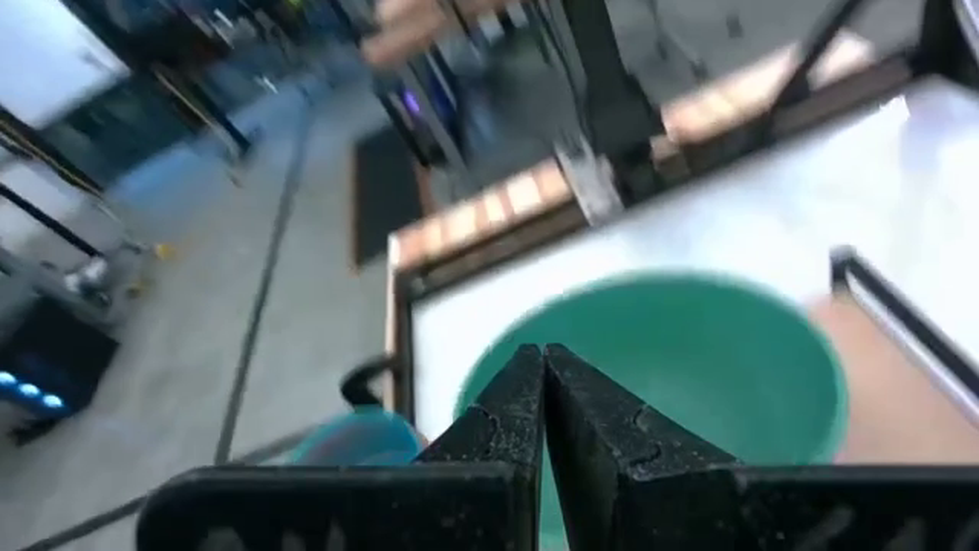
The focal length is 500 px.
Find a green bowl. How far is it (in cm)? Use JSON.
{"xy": [672, 368], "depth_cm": 26.2}
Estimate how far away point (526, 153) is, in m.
2.285
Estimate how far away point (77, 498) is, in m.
2.070
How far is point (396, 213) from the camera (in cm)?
253.4
